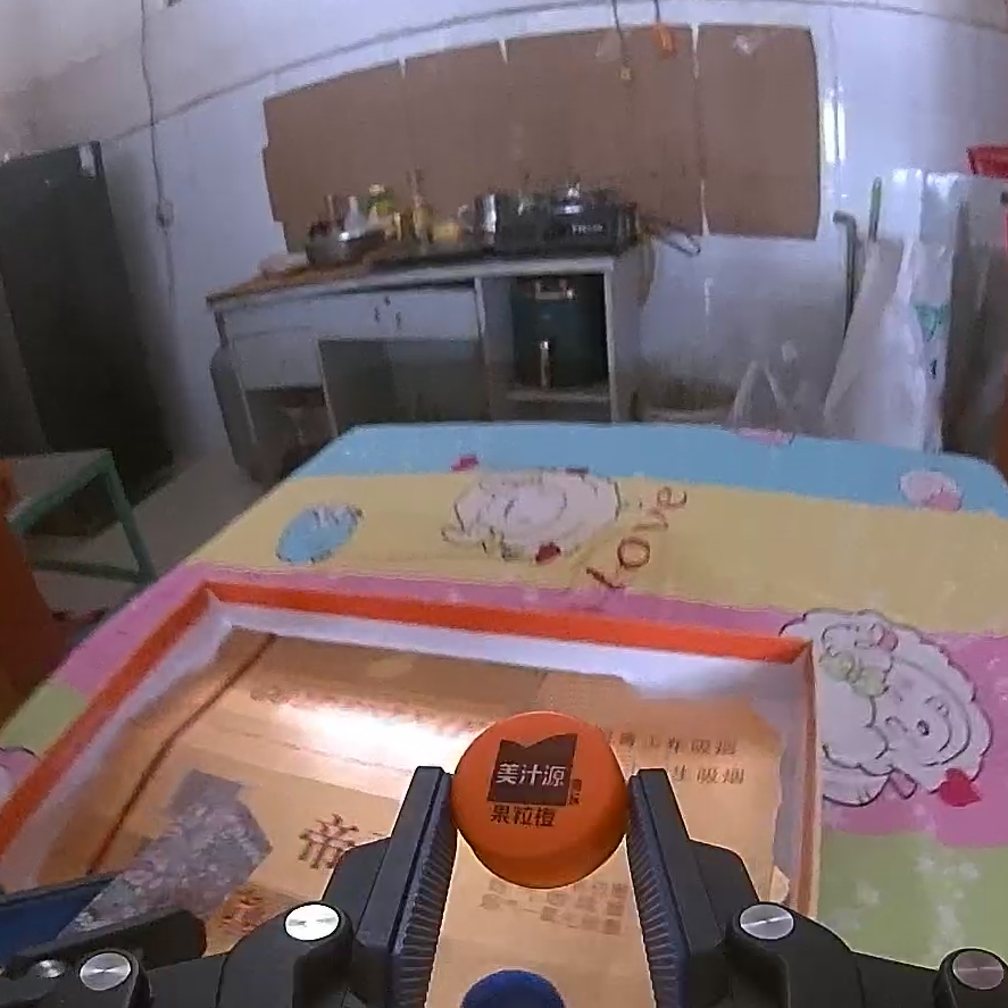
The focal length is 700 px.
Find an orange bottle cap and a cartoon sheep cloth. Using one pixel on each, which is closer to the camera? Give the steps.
Orange bottle cap: pixel (536, 790), depth ≈ 11.2 cm
Cartoon sheep cloth: pixel (902, 723), depth ≈ 26.4 cm
Depths: 11.2 < 26.4
Answer: orange bottle cap
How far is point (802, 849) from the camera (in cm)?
19.8
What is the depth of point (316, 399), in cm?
198.9
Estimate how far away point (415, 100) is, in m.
1.75
